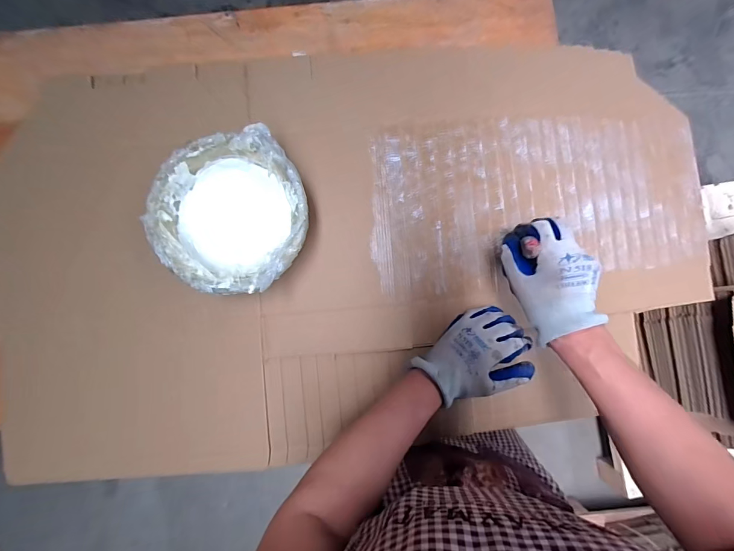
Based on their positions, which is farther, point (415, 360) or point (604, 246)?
point (604, 246)

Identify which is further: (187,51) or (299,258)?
(187,51)

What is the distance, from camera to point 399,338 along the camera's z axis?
486 millimetres

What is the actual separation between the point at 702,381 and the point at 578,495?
597mm

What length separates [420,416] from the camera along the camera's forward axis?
1.362 ft

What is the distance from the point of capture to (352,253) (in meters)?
0.485

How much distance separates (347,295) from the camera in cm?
49.0

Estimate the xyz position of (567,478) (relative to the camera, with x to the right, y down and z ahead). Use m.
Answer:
(0.713, 0.722, 1.246)

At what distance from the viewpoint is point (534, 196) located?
525 mm

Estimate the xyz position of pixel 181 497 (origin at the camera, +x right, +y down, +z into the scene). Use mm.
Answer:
(-615, 733, 1159)

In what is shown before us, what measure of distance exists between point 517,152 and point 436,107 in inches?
5.50

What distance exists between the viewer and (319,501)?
322 mm

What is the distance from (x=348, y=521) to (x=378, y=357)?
20.9 cm

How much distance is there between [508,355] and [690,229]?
1.387 feet

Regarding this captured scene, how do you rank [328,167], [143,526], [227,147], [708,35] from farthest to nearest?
[708,35]
[143,526]
[328,167]
[227,147]

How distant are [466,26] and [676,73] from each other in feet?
4.699

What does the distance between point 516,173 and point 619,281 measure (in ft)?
0.782

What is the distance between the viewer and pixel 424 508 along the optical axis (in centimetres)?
26.4

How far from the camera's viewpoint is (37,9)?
3.916ft

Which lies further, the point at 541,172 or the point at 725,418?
the point at 725,418

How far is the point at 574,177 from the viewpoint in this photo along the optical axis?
1.765 ft

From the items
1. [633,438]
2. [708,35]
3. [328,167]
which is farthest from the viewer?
[708,35]

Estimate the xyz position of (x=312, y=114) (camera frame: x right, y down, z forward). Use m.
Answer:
(-0.078, -0.229, 0.500)
